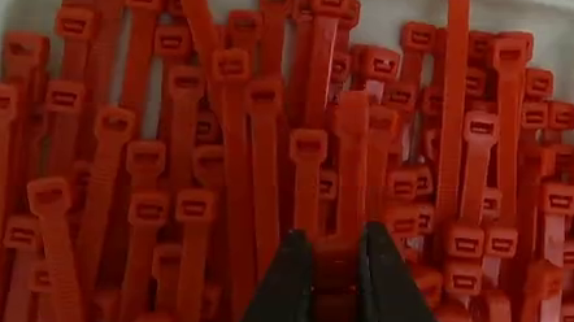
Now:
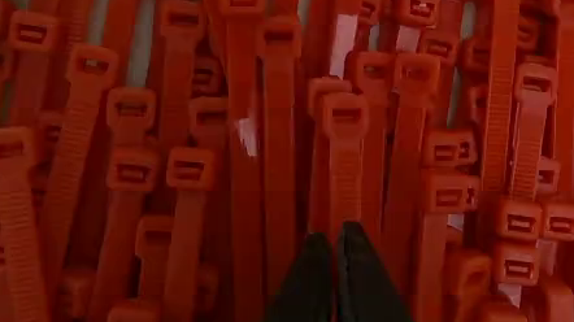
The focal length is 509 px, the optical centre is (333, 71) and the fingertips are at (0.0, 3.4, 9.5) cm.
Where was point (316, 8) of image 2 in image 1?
[296, 66]
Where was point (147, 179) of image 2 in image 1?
[160, 216]
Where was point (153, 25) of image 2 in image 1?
[162, 86]
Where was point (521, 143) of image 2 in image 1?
[468, 177]
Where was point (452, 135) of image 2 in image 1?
[410, 172]
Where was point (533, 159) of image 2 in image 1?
[478, 190]
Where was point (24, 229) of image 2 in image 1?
[64, 259]
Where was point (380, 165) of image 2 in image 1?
[349, 199]
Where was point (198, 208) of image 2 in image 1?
[202, 239]
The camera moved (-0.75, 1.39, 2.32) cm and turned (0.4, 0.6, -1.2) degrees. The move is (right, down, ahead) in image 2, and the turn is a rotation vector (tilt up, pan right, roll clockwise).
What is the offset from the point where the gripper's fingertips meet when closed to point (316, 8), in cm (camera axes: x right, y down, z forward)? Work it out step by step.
Match in image 1: (296, 66)
Lens distortion: small
Corrected for the turn = (296, 66) rotated by (-0.4, -0.6, 1.2) degrees = (291, 69)
Parallax in y = 69 - 8 = 61 px
Pixels from centre = 69 - 71 = -2 px
Depth = (focal length × move down - pixels from centre × move ahead) / parallax = (509 × 1.39 - (-2) × 2.32) / 61 = (707.51 - (-4.64)) / 61 = 712.15 / 61 = 11.7 cm
Right of the camera = (x - centre x) × depth / focal length = (316 - 333) × 11.7 / 509 = -0.4 cm
Down from the camera = (y - centre y) × depth / focal length = (8 - 71) × 11.7 / 509 = -1.4 cm
Offset = (right, down, depth) - fingertips = (-0.4, -1.4, 11.7) - (0.0, 3.4, 9.5) = (-0.4, -4.8, 2.2) cm
If I closed now, would that point be between the fingertips? no
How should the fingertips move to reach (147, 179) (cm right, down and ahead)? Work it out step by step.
Match in image 1: (160, 216)
Lens distortion: small
Corrected for the turn = (160, 216) rotated by (-0.4, -0.6, 1.2) degrees = (151, 217)
Parallax in y = 217 - 179 = 38 px
Pixels from centre = 217 - 71 = 146 px
Depth = (focal length × move down - pixels from centre × move ahead) / parallax = (509 × 1.39 - 146 × 2.32) / 38 = (707.51 - 338.72) / 38 = 368.79 / 38 = 9.7 cm
Right of the camera = (x - centre x) × depth / focal length = (147 - 333) × 9.7 / 509 = -3.5 cm
Down from the camera = (y - centre y) × depth / focal length = (179 - 71) × 9.7 / 509 = 2.1 cm
Offset = (right, down, depth) - fingertips = (-3.5, 2.1, 9.7) - (0.0, 3.4, 9.5) = (-3.5, -1.3, 0.2) cm
If I closed now, would that point be between the fingertips? maybe
